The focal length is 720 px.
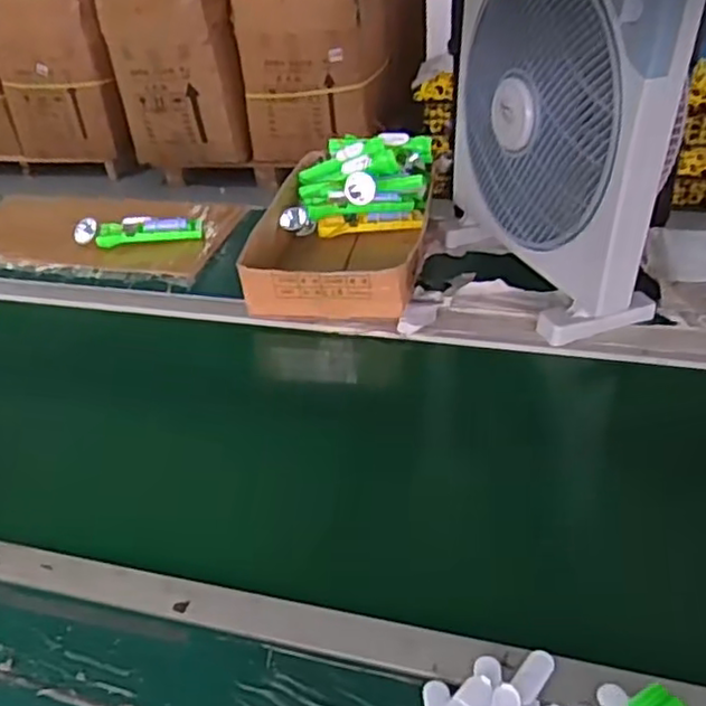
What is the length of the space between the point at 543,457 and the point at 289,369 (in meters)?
0.42

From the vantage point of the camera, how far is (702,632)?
2.761ft

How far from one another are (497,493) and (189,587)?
2.217 feet

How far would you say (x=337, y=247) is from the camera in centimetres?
110.4

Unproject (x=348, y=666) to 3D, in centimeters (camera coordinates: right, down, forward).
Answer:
(-0.3, 24.3, 54.9)

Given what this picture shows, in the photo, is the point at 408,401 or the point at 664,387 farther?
the point at 408,401

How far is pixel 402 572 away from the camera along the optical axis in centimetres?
132.0

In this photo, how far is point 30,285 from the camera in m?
1.11

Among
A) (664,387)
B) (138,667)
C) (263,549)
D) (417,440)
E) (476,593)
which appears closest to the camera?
(138,667)

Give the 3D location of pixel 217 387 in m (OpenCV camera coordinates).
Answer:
(-0.286, 0.074, 1.518)

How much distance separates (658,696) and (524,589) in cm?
78.1

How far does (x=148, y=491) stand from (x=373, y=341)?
838mm

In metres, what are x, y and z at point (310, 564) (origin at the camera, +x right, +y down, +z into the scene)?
(-0.086, 0.430, 1.450)

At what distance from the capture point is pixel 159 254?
1.13m

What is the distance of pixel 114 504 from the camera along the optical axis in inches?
62.27

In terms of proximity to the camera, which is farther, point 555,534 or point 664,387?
point 555,534

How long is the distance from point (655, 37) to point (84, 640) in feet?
2.39

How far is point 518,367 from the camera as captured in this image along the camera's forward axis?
116.4cm

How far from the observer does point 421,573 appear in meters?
1.29

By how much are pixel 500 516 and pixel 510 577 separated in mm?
98

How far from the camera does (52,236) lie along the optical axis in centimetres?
119.4

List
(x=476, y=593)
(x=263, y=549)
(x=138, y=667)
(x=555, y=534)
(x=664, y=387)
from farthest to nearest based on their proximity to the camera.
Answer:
(x=263, y=549) > (x=476, y=593) > (x=555, y=534) > (x=664, y=387) > (x=138, y=667)
